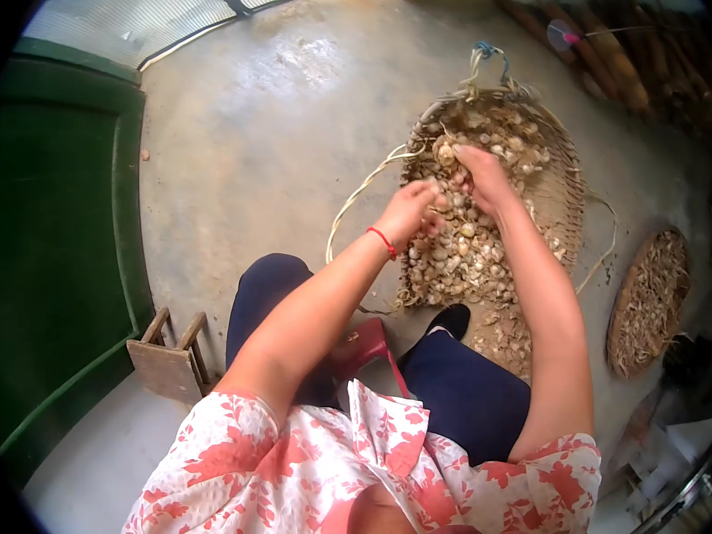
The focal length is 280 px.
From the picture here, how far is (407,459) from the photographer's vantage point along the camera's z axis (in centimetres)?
19.3

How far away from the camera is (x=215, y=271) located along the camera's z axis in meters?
0.62

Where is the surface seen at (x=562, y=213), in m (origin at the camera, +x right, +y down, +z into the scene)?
(0.459, -0.120, 0.477)

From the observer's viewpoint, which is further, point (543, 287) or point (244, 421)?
point (543, 287)

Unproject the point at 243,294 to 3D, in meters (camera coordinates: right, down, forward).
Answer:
(-0.163, 0.039, 0.372)

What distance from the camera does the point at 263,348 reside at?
27.5 cm

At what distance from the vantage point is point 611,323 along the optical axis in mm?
534

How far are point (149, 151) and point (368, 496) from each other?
870 millimetres

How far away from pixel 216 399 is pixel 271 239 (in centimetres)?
45.1

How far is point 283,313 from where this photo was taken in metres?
0.30

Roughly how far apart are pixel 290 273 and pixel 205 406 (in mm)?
226

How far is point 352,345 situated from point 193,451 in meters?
0.36

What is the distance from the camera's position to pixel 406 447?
208mm

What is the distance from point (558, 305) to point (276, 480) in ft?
1.13

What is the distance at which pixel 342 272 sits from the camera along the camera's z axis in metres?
0.33

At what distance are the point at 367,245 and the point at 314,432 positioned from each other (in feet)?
0.74

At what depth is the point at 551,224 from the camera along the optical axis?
49.8 cm

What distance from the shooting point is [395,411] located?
0.26 metres

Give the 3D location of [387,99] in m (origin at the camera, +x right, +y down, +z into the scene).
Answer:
(0.062, -0.355, 0.501)
